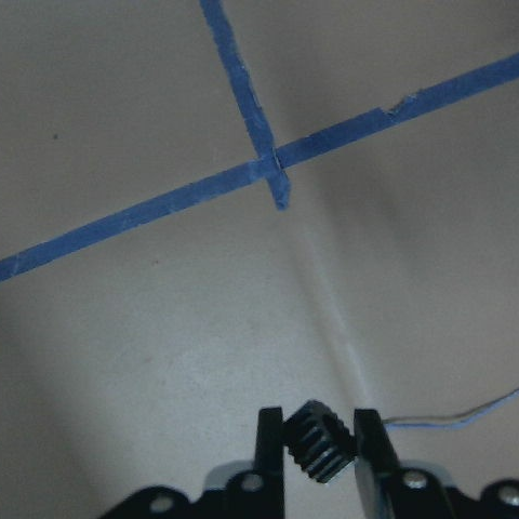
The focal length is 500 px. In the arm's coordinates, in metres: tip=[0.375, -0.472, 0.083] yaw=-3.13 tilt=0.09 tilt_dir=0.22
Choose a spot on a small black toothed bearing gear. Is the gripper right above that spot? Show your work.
Small black toothed bearing gear: pixel (320, 443)
Going straight down, the gripper lands at: (318, 440)
Offset right in the image ≈ 0.001 m
Offset up in the image ≈ 0.005 m
Image right, in the arm's axes = (cos(yaw), sin(yaw)) = (cos(-3.13), sin(-3.13)) = (-1.000, -0.012)
Image up, in the arm's axes = (-sin(yaw), cos(yaw)) = (0.012, -1.000)
Move = offset right × image right + offset up × image up = 0.001 × (-1.000, -0.012) + 0.005 × (0.012, -1.000) = (-0.001, -0.005) m
Goal = tip + move = (0.375, -0.472) + (-0.001, -0.005) = (0.374, -0.477) m
Distance to move = √((-0.001)² + (-0.005)²) = 0.005 m
Lined up (within 0.02 m)? 0.005 < 0.02, so yes
